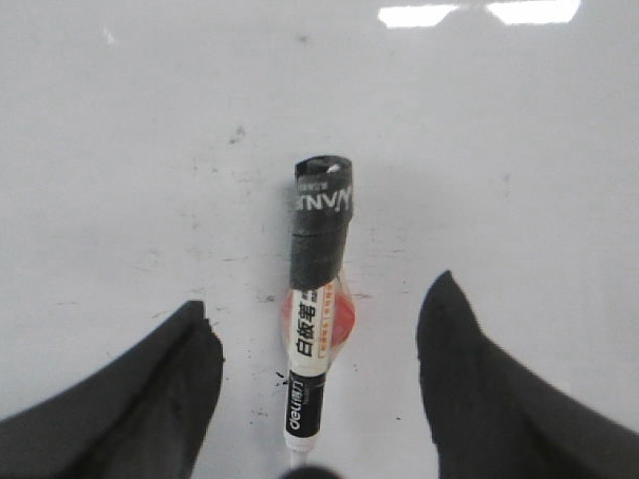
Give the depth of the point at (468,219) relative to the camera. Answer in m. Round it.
0.20 meters
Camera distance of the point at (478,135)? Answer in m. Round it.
0.19 meters
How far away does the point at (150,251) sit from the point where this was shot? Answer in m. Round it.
0.21 meters
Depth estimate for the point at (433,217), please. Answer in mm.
204 millimeters
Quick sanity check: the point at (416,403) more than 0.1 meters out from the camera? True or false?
true
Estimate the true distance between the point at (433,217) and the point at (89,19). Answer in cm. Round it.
14 centimeters
